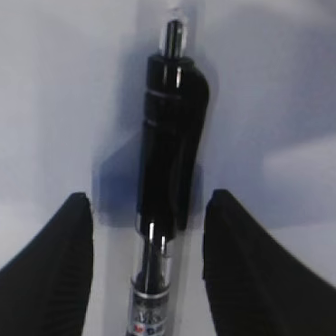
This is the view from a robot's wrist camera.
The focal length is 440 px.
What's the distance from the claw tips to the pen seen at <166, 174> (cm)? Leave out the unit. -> 1.4
